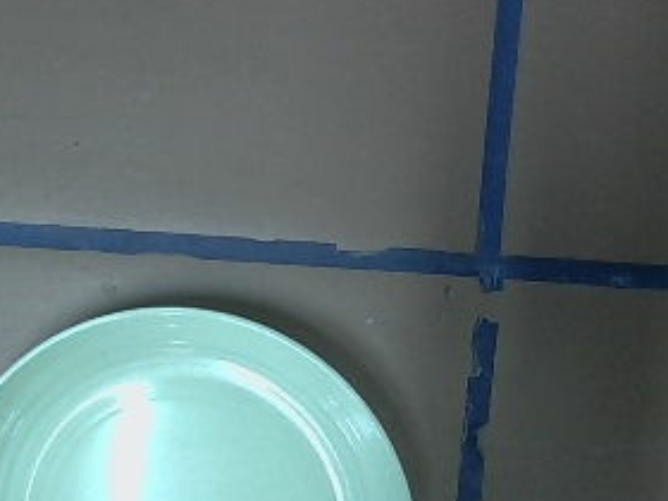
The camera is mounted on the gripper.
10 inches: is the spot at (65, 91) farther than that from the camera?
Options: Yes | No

Yes

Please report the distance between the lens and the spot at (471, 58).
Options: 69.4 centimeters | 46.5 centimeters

46.5 centimeters

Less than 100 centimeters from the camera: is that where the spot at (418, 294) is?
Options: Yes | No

Yes

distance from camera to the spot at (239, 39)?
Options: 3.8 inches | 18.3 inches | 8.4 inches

18.3 inches

